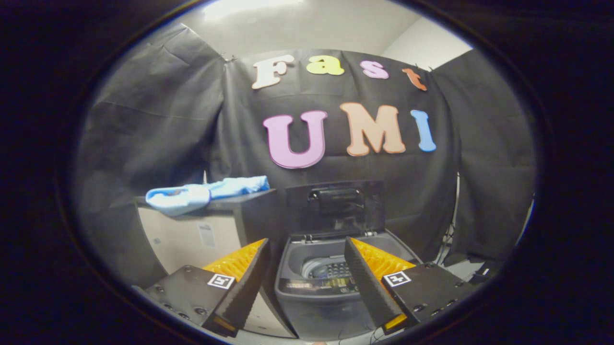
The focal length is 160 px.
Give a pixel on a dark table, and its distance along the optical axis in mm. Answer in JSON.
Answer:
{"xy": [240, 203], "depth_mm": 226}

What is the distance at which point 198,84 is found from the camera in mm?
565

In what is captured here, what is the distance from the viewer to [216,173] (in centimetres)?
75.3

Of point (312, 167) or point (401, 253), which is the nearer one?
point (401, 253)

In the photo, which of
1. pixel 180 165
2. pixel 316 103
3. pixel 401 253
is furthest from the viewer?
pixel 316 103

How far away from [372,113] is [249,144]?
2.258 feet

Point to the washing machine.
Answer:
[316, 287]

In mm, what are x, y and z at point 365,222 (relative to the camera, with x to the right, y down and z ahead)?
(214, 194, 562)

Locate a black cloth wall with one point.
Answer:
[144, 129]

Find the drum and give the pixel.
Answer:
(328, 269)

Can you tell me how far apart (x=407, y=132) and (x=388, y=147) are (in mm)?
191

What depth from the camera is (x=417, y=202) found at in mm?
751

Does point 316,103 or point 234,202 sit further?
point 316,103

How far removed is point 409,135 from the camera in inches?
29.46

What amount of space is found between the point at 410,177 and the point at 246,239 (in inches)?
33.43

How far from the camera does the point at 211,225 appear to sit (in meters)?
0.226

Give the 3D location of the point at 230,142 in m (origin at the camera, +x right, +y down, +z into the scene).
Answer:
(-0.430, -0.229, 0.754)

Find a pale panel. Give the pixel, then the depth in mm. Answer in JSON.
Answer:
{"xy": [196, 237], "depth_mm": 230}

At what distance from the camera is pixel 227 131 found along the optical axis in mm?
752

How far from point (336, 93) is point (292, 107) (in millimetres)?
257

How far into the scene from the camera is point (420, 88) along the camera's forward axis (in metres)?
0.759

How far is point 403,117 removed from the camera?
0.749m

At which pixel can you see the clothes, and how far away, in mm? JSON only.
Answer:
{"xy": [206, 194], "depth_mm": 222}
